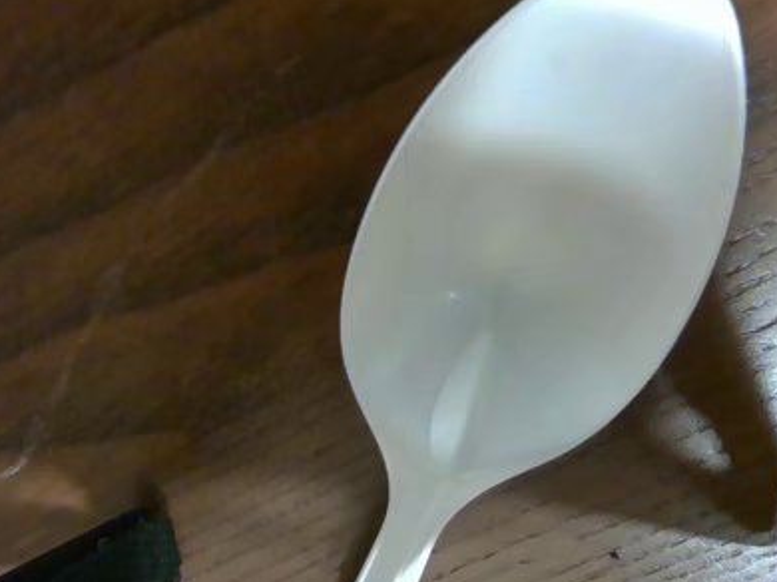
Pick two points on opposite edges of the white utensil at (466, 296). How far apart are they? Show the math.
Real span ≈ 3.7 cm
Edges: (356, 242), (643, 385)
Apparent span = √((643 − 356)² + (385 − 242)²) = 321 px
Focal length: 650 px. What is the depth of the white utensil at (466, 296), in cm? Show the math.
Depth = focal length × real span ÷ apparent span = 650 × 3.7 ÷ 321 = 7.5 cm
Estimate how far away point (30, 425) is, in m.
0.088
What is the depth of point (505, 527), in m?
0.097
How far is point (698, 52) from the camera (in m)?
0.060
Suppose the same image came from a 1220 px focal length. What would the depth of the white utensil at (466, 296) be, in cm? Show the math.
Depth = focal length × real span ÷ apparent span = 1220 × 3.7 ÷ 321 = 14.1 cm
